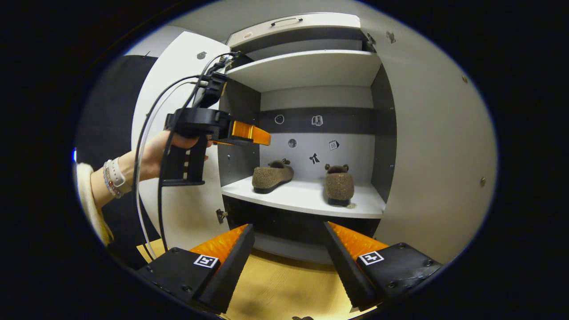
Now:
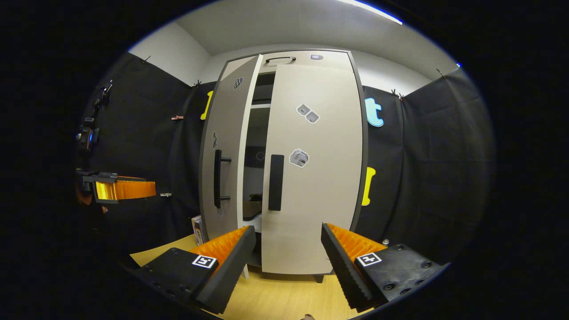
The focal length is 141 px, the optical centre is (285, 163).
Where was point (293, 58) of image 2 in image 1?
[300, 19]
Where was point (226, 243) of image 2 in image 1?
on the gripper
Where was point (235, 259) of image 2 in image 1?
on the gripper
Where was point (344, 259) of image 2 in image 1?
on the gripper
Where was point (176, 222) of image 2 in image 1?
hidden
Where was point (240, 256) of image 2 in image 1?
on the gripper
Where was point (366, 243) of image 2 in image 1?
on the gripper
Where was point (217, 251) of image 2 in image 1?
on the gripper
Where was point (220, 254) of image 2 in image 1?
on the gripper
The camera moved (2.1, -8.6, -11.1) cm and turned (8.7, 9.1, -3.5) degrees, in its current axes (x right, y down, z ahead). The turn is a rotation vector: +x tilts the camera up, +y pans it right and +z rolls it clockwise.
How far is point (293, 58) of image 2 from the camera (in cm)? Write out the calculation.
Same point in image 1: (300, 19)
Lens distortion: too large to triangulate
Estimated depth ~ 42.5 cm
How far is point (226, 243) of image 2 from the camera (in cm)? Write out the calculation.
Same point in image 1: it moves with the camera, so can't triangulate
Estimated depth ~ 9.7 cm
